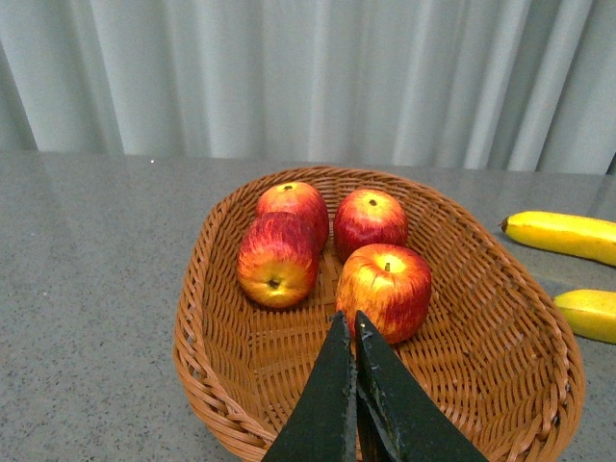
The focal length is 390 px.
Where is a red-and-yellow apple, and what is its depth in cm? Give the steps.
Position in the image: (386, 278)
Edge pixels: (338, 284), (428, 300)
Size in the image = √((428 − 338)² + (300 − 284)²) = 91 px
Real size ≈ 6.2 cm
Depth = focal length × real size / size in the image = 390 × 6.2 / 91 = 26.6 cm
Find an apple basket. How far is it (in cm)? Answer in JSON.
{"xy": [493, 353], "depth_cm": 25.9}
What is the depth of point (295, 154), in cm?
65.3
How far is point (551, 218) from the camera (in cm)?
41.9
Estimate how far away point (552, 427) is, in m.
0.173
